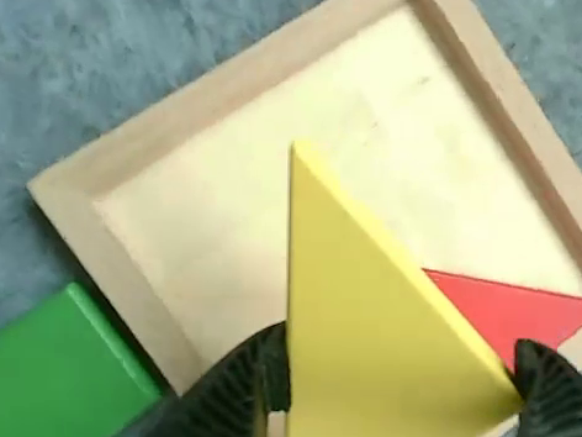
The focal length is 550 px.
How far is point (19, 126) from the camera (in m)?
0.137
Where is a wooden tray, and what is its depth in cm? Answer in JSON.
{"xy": [393, 75], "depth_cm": 15.6}
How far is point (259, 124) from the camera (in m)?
0.146
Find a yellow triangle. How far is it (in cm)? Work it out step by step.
Position in the image: (397, 382)
Endpoints: (288, 339), (482, 341)
Span in pixels = sqrt((482 - 288)^2 + (341 - 339)^2) = 194 px
Physical span ≈ 3.7 cm
Depth = focal length * physical span / span in pixels = 550 * 3.7 / 194 = 10.5 cm
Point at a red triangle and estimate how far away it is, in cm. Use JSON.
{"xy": [506, 314], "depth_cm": 15.0}
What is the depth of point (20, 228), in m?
0.136
